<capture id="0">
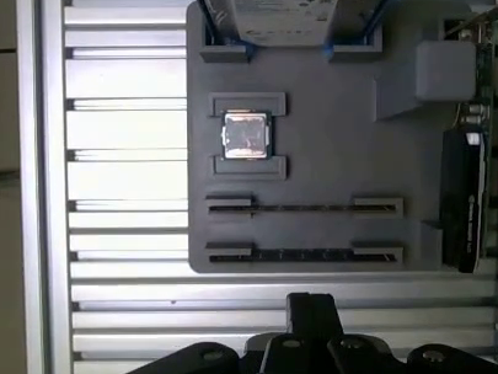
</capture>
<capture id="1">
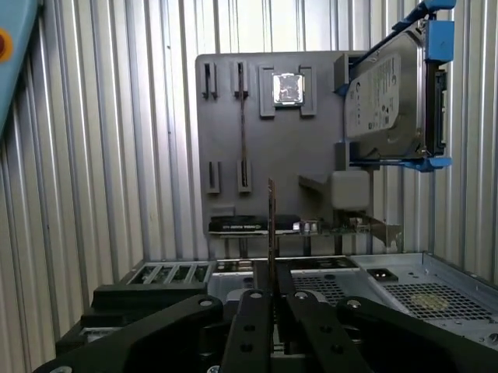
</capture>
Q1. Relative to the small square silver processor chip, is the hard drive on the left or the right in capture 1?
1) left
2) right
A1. 2

